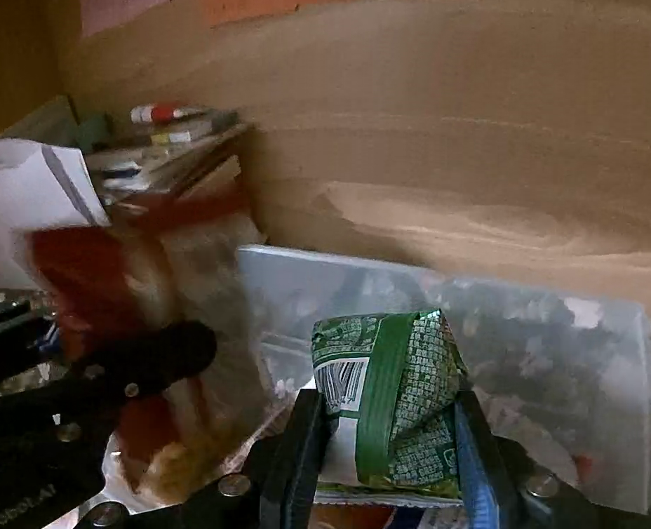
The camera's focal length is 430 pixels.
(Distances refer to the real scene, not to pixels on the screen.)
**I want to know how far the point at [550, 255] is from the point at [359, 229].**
14.9 cm

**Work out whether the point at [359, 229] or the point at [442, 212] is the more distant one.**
the point at [359, 229]

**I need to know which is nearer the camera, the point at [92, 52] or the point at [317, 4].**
the point at [317, 4]

